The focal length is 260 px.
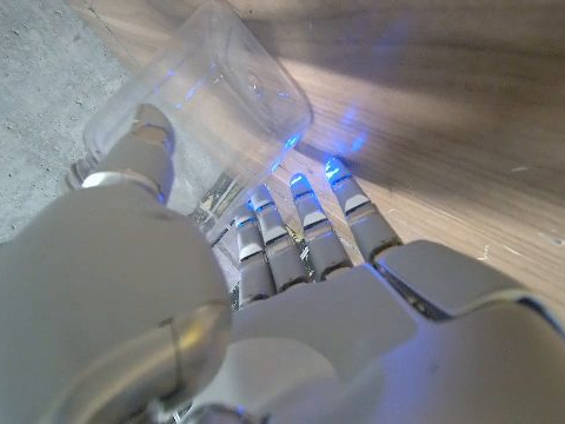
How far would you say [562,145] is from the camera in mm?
63

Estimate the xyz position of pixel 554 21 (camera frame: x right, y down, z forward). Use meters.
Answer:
(0.052, -0.033, 0.049)

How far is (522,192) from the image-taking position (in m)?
0.080

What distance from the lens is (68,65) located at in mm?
584

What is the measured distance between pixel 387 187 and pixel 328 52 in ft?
0.216

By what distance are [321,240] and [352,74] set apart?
0.203ft

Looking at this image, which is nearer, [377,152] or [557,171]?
[557,171]

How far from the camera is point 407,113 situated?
88mm

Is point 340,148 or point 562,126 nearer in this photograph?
point 562,126

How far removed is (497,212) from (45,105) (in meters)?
0.796

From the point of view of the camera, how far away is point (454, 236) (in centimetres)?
12.0

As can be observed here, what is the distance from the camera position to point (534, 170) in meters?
0.072

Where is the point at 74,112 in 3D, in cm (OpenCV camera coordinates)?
(-47.7, -21.0, 62.6)

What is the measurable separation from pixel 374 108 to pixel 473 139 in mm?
34

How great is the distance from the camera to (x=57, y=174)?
65.3 centimetres

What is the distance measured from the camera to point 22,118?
1.883 ft

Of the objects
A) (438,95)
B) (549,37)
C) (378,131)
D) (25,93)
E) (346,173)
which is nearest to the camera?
(549,37)
